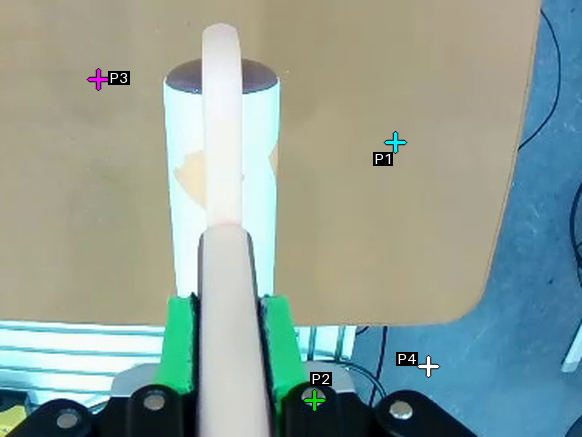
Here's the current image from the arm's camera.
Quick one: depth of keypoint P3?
340 mm
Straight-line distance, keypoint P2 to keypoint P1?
286 mm
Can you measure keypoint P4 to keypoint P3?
1482 mm
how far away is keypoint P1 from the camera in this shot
384 mm
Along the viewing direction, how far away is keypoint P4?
1611 mm
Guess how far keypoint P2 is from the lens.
122 mm
